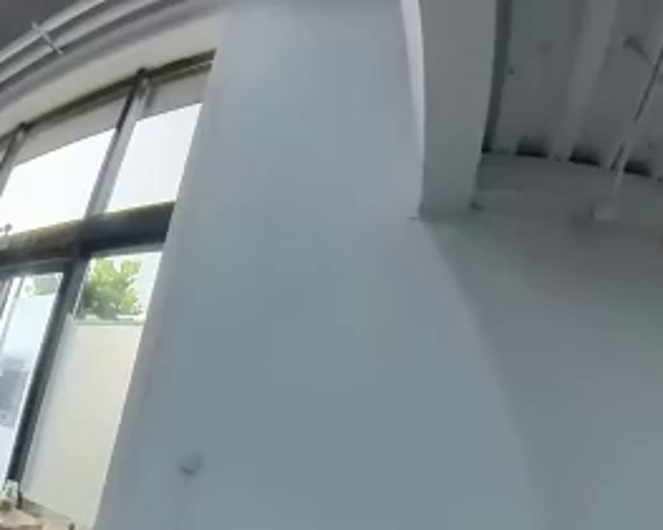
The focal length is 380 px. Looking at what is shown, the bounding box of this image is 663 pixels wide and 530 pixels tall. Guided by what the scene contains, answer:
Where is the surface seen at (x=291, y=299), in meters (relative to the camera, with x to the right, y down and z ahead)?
(-0.156, 0.133, 1.599)

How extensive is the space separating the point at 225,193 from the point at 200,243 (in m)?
0.30

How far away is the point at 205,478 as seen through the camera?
1225 mm

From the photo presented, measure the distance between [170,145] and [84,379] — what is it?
1806mm

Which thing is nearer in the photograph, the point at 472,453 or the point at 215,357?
the point at 472,453

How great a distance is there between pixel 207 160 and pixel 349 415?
1497 millimetres

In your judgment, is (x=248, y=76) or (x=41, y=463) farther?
(x=248, y=76)

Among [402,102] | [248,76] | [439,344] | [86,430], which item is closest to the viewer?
[439,344]

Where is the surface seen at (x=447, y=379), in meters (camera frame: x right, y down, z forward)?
(0.422, 0.372, 1.399)

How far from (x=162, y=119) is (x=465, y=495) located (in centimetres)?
307.6

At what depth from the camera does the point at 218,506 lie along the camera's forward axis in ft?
3.84

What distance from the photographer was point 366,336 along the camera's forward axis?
4.912ft

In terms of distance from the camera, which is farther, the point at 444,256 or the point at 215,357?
the point at 444,256

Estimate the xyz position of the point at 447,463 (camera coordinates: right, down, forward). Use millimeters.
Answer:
(430, 612, 1247)

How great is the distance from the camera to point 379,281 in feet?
5.29

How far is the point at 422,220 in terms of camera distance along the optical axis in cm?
174.9

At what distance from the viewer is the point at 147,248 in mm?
2244

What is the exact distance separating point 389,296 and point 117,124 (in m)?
2.60

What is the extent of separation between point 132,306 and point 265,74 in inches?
63.56

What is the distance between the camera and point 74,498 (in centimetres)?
143.7

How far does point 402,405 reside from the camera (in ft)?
4.45

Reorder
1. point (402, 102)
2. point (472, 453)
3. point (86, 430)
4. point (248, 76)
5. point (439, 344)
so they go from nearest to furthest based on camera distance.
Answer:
point (472, 453), point (439, 344), point (86, 430), point (402, 102), point (248, 76)

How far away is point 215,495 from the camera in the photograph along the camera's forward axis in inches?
46.89
